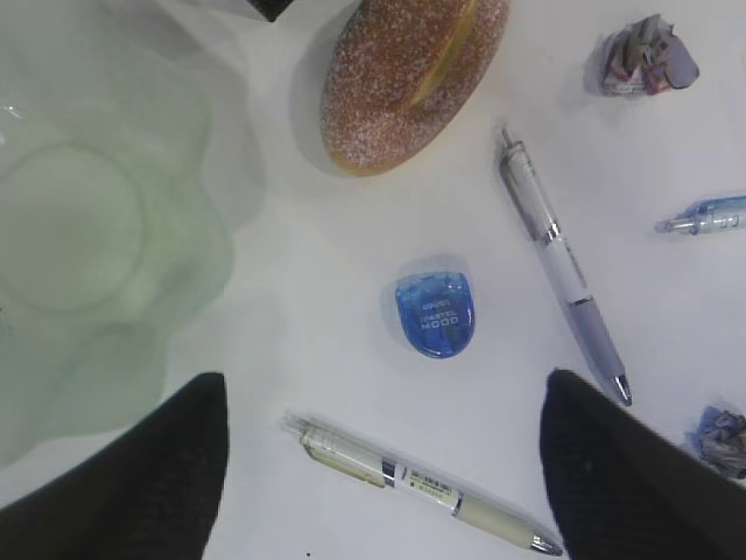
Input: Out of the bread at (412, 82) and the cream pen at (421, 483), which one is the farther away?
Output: The cream pen.
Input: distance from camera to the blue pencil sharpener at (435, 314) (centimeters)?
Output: 27.3 centimeters.
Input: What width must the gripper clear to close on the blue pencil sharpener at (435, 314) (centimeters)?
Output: 3.6 centimeters.
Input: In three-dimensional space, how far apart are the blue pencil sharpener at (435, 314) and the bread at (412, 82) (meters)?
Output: 0.106 meters.
